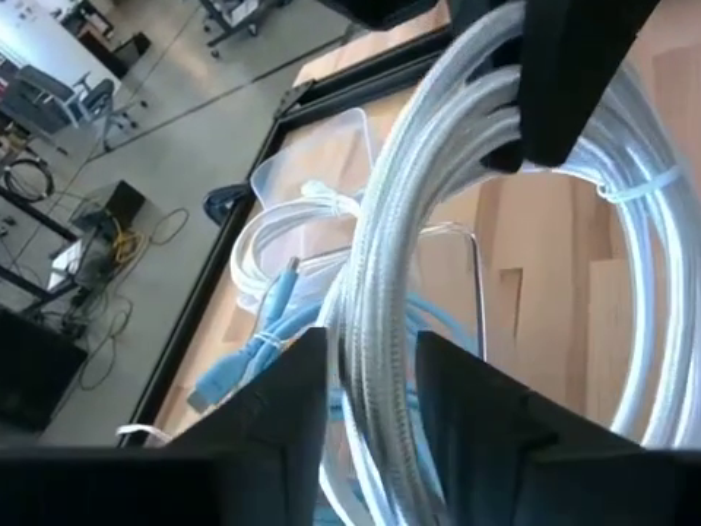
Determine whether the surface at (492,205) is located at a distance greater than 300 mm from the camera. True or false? true
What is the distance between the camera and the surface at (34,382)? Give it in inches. 95 in
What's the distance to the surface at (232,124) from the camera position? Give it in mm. 3358 mm
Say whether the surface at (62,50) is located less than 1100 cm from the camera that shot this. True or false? true
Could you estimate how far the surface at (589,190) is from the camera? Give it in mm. 359 mm
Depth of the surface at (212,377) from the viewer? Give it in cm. 28 cm
